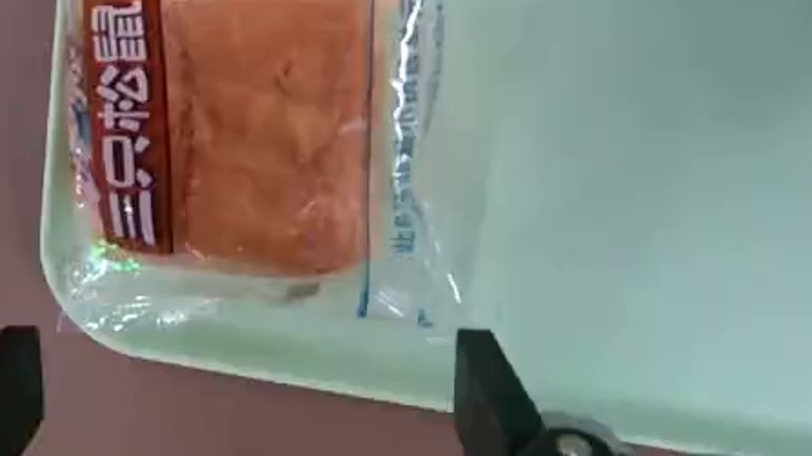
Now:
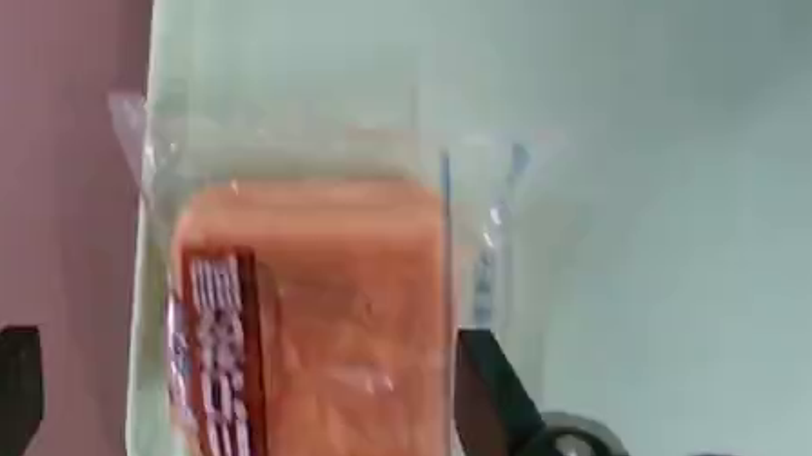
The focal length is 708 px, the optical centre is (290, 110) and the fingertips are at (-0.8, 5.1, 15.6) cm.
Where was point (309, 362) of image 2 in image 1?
[221, 134]
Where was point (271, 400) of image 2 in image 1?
[178, 174]
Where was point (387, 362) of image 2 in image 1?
[306, 134]
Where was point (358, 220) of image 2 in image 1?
out of view
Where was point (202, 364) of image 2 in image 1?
[103, 123]
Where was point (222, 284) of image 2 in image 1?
[125, 29]
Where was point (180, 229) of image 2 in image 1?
out of view
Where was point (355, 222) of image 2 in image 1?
out of view
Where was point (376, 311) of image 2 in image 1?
[294, 75]
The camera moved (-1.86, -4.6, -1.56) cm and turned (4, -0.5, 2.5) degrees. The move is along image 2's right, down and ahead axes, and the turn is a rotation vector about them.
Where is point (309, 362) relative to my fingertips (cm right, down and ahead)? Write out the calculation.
In image 1: (221, 134)
Lens distortion: small
With the camera's turn undone = (221, 134) rotated by (-4, 0.5, -2.5) degrees = (229, 187)
Parallax in y = 187 − 362 = -175 px
Pixels from centre = 187 − 110 = 77 px
Depth = (focal length × move down − pixels from centre × move ahead) ÷ parallax = (708 × (-4.6) − 77 × (-1.56)) ÷ (-175) = (-3256.8 − (-120.12)) ÷ (-175) = -3136.68 ÷ (-175) = 17.9 cm
Right of the camera = (x − centre x) × depth ÷ focal length = (309 − 290) × 17.9 ÷ 708 = 0.5 cm
Down from the camera = (y − centre y) × depth ÷ focal length = (362 − 110) × 17.9 ÷ 708 = 6.4 cm
Offset = (right, down, depth) − fingertips = (0.5, 6.4, 17.9) − (-0.8, 5.1, 15.6) = (1.3, 1.3, 2.3) cm
Between the fingers? no
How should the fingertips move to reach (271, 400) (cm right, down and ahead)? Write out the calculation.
In image 1: (178, 174)
Lens distortion: small
With the camera's turn undone = (178, 174) rotated by (-4, 0.5, -2.5) degrees = (187, 229)
Parallax in y = 229 − 400 = -171 px
Pixels from centre = 229 − 110 = 119 px
Depth = (focal length × move down − pixels from centre × move ahead) ÷ parallax = (708 × (-4.6) − 119 × (-1.56)) ÷ (-171) = (-3256.8 − (-185.64)) ÷ (-171) = -3071.16 ÷ (-171) = 18.0 cm
Right of the camera = (x − centre x) × depth ÷ focal length = (271 − 290) × 18.0 ÷ 708 = -0.5 cm
Down from the camera = (y − centre y) × depth ÷ focal length = (400 − 110) × 18.0 ÷ 708 = 7.4 cm
Offset = (right, down, depth) − fingertips = (-0.5, 7.4, 18.0) − (-0.8, 5.1, 15.6) = (0.3, 2.3, 2.4) cm
Between the fingers? no
